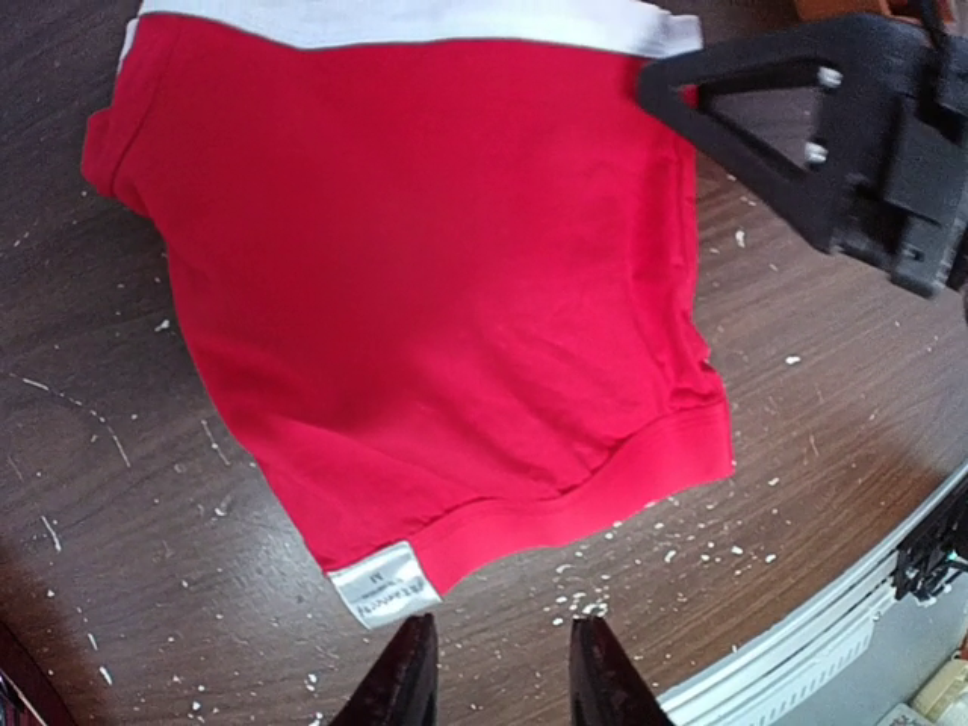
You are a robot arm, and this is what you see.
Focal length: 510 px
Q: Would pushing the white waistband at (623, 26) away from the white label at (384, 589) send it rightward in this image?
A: Yes
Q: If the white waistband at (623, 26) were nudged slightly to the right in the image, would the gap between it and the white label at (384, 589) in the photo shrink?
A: No
